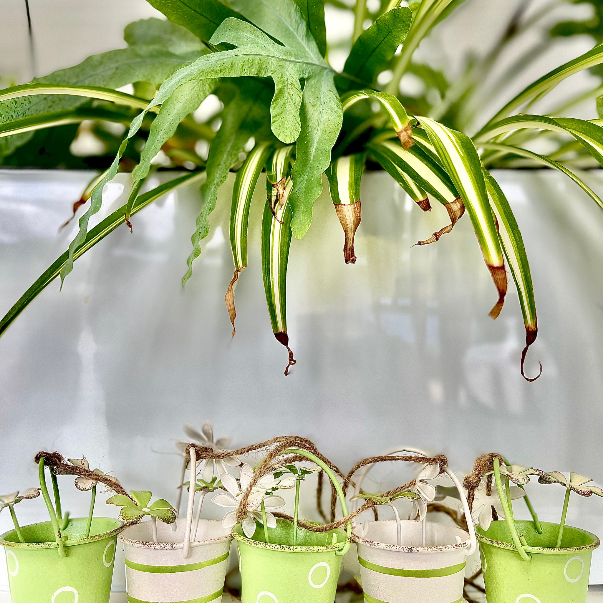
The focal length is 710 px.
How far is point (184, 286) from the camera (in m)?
0.49
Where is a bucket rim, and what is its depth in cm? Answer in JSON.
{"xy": [541, 548], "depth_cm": 38.3}
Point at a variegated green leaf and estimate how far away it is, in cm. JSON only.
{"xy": [278, 242], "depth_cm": 40.3}
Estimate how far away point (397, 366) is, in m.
0.48
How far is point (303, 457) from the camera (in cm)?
40.4
